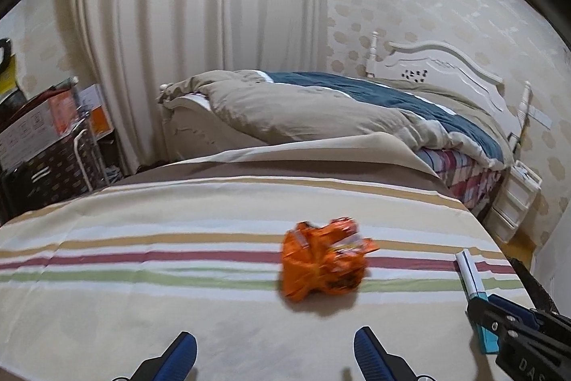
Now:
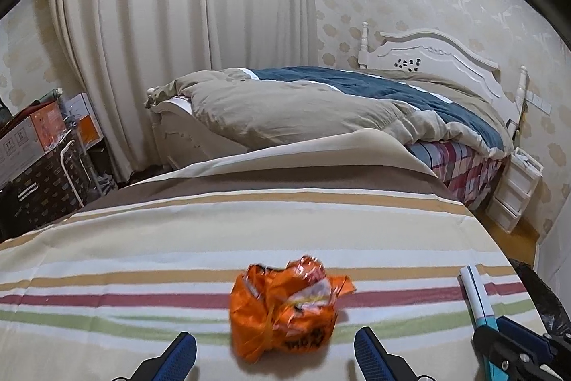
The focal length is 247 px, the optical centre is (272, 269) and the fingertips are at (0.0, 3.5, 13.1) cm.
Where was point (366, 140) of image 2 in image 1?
[378, 142]
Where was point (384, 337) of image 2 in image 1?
[399, 290]
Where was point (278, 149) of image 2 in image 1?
[303, 144]
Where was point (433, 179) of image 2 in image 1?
[436, 179]
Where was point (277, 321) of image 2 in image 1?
[323, 262]
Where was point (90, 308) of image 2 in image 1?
[133, 264]
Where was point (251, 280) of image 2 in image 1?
[299, 234]
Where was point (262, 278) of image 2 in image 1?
[308, 232]
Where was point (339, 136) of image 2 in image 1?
[355, 137]
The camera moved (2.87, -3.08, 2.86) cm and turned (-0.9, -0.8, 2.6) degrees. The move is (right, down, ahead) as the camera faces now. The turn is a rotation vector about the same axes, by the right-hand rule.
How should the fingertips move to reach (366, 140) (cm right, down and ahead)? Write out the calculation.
In image 1: (378, 142)
Lens distortion: too large to triangulate
Depth by eye ≈ 21.4 cm
Right of the camera ≈ 9.6 cm
Down from the camera ≈ -13.2 cm
Offset = (right, down, depth) - fingertips = (9.6, -13.2, 21.4) - (0.0, 3.5, 13.1) = (9.6, -16.7, 8.3) cm
Between the fingers? no
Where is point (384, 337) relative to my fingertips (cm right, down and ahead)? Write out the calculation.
In image 1: (399, 290)
Lens distortion: too large to triangulate
Depth by eye ≈ 12.8 cm
Right of the camera ≈ 6.5 cm
Down from the camera ≈ 3.9 cm
Offset = (right, down, depth) - fingertips = (6.5, 3.9, 12.8) - (0.0, 3.5, 13.1) = (6.5, 0.4, -0.3) cm
Between the fingers? no
